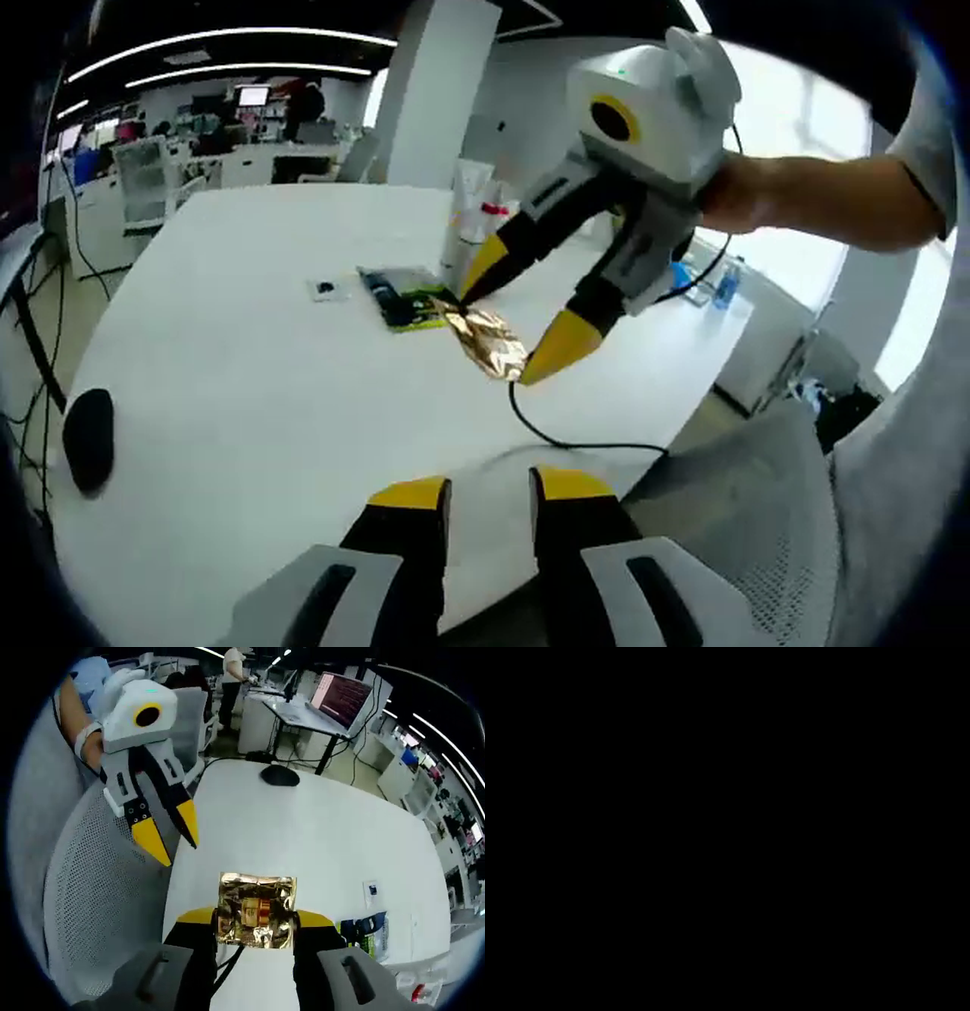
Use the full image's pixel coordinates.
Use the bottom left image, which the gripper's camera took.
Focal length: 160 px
[INFO] the crinkled gold foil sachet at pixel x=256, y=910 z distance from camera (millimetres): 111
[INFO] farthest of the round white desk at pixel x=318, y=836 and the spot at x=354, y=744: spot at x=354, y=744
[INFO] the spot at x=239, y=798 camera distance (millimetres): 325
[INFO] measured distance the crinkled gold foil sachet at pixel x=256, y=910 to the round white desk at pixel x=318, y=836 (millimetres): 242
